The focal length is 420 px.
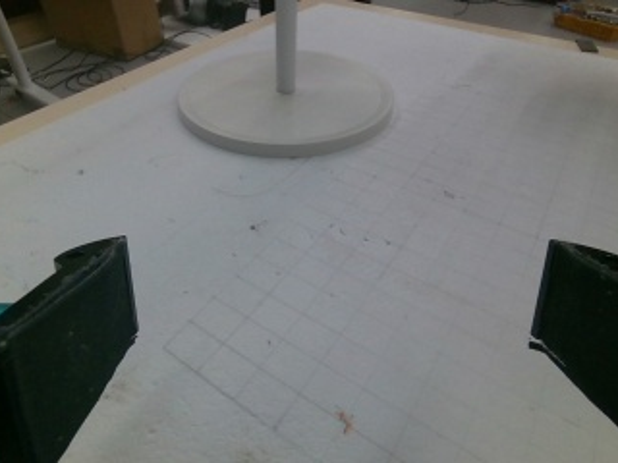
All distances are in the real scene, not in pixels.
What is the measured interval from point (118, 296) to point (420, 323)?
0.595 ft

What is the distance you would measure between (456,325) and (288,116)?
23.6cm

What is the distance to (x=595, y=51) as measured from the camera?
1.956 feet

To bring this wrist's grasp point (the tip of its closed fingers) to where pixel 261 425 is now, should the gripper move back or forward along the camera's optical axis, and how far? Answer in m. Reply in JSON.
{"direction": "forward", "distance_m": 0.072}

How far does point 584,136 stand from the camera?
401 millimetres

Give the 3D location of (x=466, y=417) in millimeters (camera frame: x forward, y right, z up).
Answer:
(193, 72, -85)

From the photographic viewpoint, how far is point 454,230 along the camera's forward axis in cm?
29.3

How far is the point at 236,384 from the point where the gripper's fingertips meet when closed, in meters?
0.12

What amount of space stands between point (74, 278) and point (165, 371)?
14.7 cm

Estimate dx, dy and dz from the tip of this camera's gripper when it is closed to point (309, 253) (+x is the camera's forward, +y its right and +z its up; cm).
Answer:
(15.7, -0.5, -0.7)

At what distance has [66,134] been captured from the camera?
1.227 feet

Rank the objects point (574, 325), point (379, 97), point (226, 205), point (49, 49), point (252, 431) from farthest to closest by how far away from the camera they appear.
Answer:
point (49, 49), point (379, 97), point (226, 205), point (252, 431), point (574, 325)

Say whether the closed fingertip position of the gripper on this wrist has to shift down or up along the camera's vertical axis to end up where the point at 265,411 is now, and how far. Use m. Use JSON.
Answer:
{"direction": "down", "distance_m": 0.075}

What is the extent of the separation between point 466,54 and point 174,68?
1.235ft

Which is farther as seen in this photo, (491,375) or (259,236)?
(259,236)

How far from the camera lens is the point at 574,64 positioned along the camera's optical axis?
0.55m

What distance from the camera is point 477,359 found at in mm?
217

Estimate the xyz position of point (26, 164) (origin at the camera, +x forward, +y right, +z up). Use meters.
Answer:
(0.334, -0.233, 0.055)

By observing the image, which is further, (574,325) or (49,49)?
(49,49)

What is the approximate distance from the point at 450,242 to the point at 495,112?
0.714ft

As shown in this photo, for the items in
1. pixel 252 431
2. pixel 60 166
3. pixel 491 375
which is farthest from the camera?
pixel 60 166

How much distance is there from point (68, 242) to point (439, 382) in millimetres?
240

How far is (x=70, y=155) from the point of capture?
34.7 cm

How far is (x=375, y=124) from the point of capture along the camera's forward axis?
379mm

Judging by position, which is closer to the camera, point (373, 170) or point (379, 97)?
point (373, 170)

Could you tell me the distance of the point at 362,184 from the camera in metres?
0.33

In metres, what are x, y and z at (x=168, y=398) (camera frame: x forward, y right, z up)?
(0.193, -0.066, -0.078)
